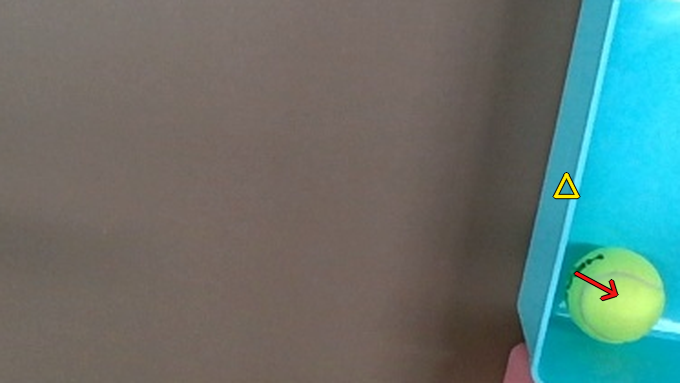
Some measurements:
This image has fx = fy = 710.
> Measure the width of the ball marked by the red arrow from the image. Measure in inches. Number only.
2.6
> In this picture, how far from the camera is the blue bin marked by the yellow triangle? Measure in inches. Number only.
17.6
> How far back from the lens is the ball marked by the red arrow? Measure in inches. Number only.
18.8
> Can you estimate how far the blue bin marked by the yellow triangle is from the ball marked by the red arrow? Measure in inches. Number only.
3.6
